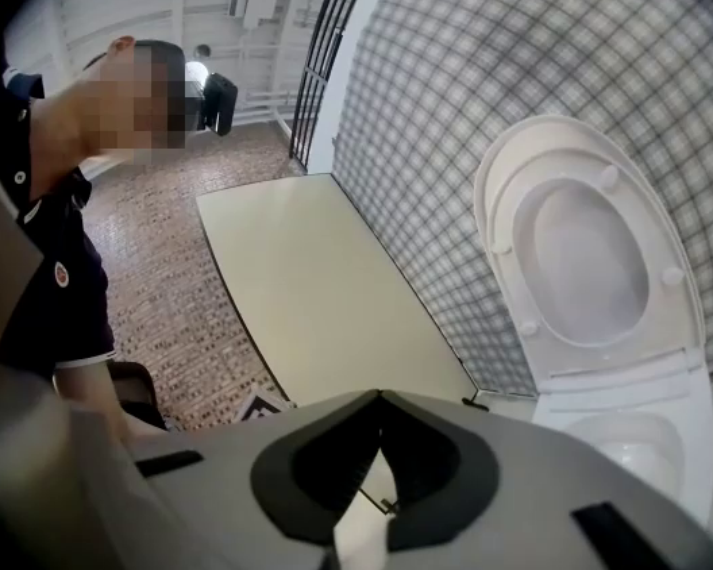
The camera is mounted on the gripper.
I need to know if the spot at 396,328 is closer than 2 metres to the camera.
Yes

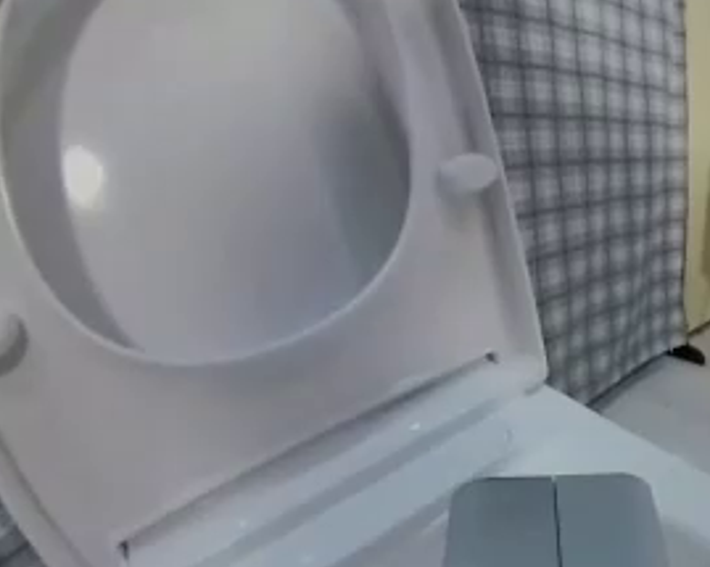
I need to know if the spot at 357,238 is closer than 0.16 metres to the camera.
No

